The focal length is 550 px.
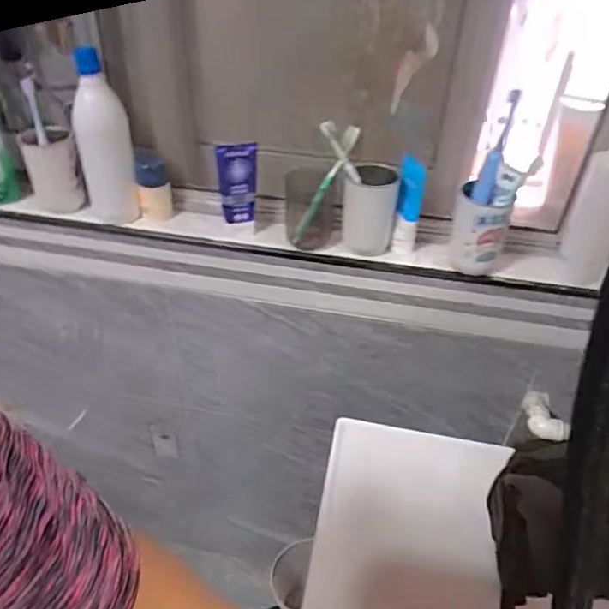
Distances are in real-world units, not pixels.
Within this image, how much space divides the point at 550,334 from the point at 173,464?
0.870 m

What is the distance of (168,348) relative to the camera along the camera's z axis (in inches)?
41.72

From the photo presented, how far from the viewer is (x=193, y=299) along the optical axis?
966mm

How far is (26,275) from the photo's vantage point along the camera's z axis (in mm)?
1001

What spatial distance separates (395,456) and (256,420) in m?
0.449

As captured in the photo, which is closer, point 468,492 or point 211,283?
point 468,492

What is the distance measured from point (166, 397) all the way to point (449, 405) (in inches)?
22.54

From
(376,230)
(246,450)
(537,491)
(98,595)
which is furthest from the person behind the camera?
(246,450)

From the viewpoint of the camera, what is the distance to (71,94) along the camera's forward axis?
2.606ft

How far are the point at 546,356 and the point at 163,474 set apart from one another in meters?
0.893

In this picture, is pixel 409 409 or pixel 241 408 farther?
pixel 241 408

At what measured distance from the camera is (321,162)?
97.5cm

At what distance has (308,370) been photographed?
3.319 ft

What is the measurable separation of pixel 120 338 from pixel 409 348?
21.64 inches

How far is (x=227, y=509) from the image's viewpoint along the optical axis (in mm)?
1346

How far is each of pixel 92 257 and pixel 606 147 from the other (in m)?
0.810

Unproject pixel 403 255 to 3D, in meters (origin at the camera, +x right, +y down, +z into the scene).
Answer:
(0.161, -0.079, 0.894)

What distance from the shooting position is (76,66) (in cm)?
75.7

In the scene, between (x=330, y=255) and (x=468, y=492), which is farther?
(x=330, y=255)

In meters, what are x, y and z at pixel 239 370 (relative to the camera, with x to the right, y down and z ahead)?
(-0.125, 0.126, 1.059)

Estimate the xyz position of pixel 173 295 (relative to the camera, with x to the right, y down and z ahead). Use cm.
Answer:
(-22.7, -1.6, 96.0)

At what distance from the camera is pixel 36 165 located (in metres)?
0.868

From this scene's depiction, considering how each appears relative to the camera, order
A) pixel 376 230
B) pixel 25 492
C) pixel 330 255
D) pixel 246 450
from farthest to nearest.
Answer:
pixel 246 450
pixel 376 230
pixel 330 255
pixel 25 492
